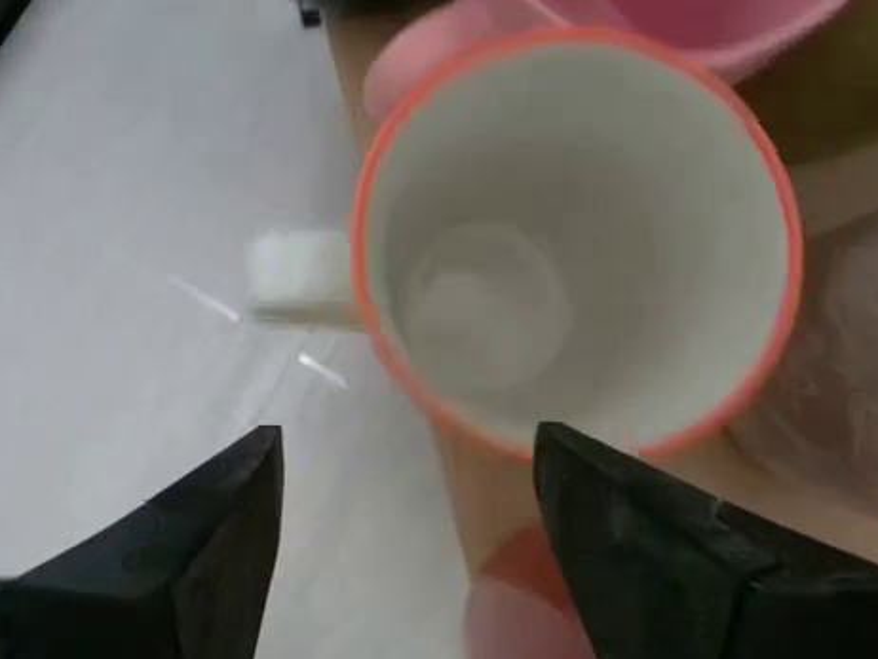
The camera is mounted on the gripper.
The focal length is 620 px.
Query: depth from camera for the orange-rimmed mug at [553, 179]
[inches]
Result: 5.8
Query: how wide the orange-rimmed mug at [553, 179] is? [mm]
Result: 86
